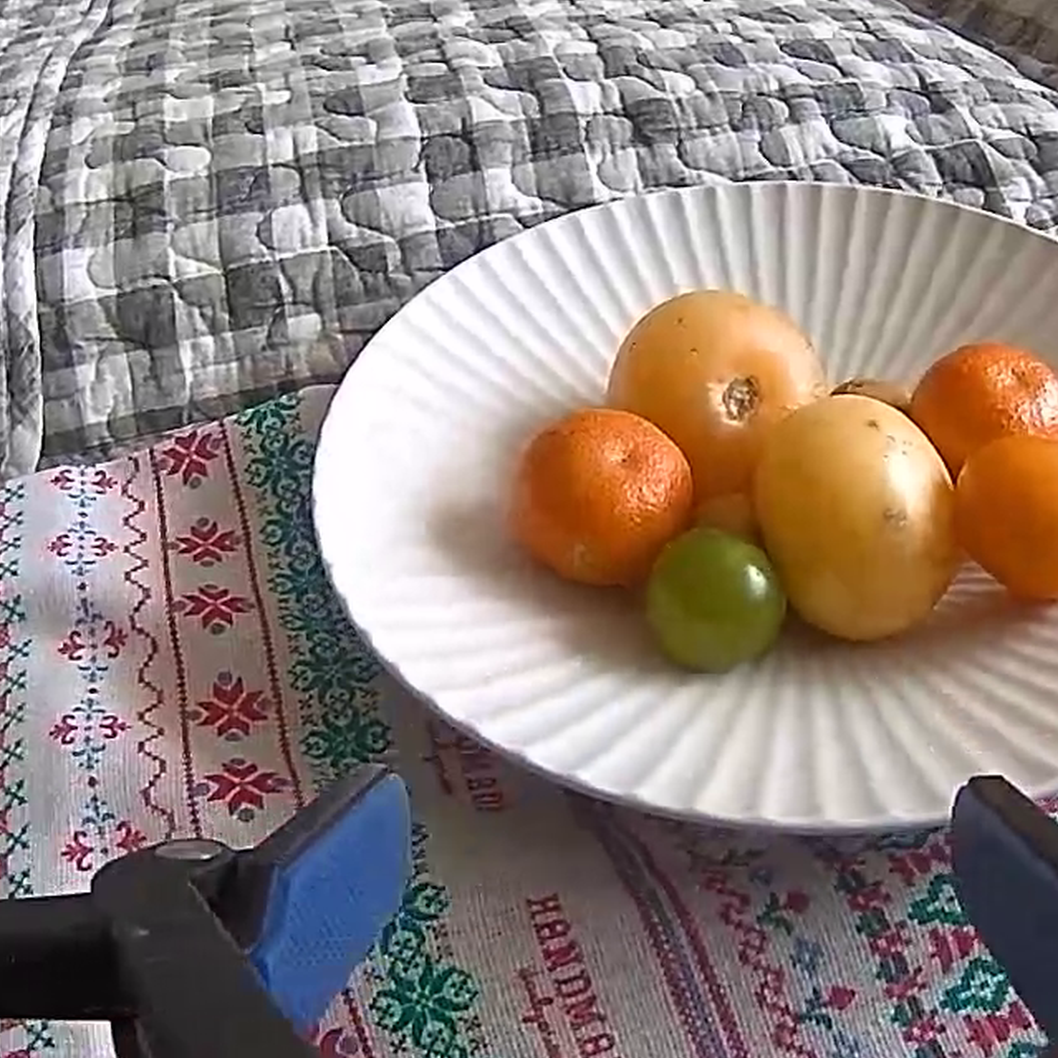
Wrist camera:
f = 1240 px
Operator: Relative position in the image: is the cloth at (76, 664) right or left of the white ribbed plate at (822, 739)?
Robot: left
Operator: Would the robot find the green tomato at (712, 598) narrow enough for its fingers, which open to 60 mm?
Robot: yes
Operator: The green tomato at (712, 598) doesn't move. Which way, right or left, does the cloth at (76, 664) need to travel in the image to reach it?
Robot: right
